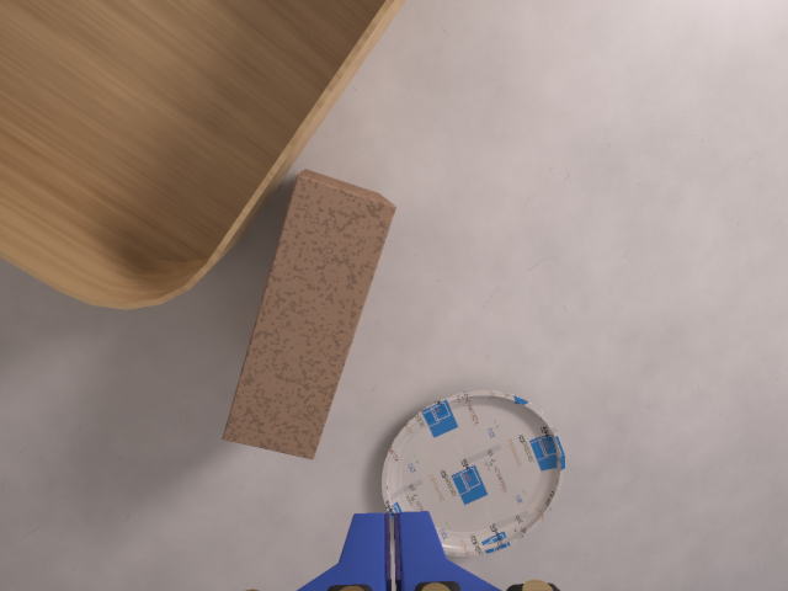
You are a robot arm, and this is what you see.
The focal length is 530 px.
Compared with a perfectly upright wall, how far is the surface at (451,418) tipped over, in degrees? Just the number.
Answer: 89
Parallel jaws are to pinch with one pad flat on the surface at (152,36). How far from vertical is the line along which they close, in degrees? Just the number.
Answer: 0
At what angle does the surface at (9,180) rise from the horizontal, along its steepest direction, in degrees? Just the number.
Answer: 90
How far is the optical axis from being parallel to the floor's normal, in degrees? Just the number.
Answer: 16
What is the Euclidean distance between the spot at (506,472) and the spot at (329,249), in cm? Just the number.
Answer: 23
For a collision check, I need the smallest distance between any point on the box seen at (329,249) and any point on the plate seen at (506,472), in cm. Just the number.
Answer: 6
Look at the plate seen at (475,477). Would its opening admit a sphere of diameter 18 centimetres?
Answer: Nope.
